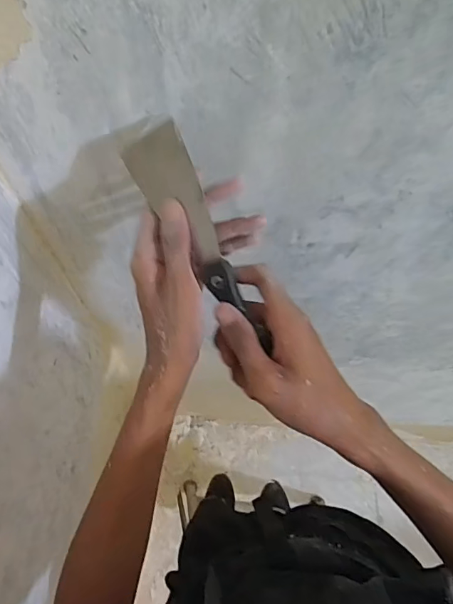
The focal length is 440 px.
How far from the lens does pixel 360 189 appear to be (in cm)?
38.5

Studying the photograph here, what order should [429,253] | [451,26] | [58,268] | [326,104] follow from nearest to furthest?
[451,26] < [326,104] < [429,253] < [58,268]

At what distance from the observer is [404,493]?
34.6cm

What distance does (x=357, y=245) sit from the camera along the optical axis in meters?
0.482

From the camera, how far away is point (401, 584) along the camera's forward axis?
0.470 metres

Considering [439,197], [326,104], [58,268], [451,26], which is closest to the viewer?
[451,26]

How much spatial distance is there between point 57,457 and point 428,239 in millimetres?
577

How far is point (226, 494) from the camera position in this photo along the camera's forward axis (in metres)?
1.447

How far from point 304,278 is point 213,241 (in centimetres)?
27.0

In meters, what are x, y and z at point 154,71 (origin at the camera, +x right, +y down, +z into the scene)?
(-0.048, -0.154, 0.275)

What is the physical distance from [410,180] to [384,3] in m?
0.166

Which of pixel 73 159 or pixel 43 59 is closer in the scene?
pixel 43 59

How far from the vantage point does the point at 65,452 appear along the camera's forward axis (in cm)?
69.4

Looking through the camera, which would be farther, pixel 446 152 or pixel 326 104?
pixel 446 152

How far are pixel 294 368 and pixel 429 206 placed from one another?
0.696ft

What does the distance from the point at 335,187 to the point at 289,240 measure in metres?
0.106

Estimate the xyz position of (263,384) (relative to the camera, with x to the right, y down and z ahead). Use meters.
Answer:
(0.023, 0.055, 0.313)

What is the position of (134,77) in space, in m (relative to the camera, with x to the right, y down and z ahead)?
(-0.063, -0.153, 0.279)

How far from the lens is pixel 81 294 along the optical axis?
68.4 cm

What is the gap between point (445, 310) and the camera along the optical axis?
0.644 meters

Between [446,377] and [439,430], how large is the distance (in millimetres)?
1064

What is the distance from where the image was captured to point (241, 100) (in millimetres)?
296
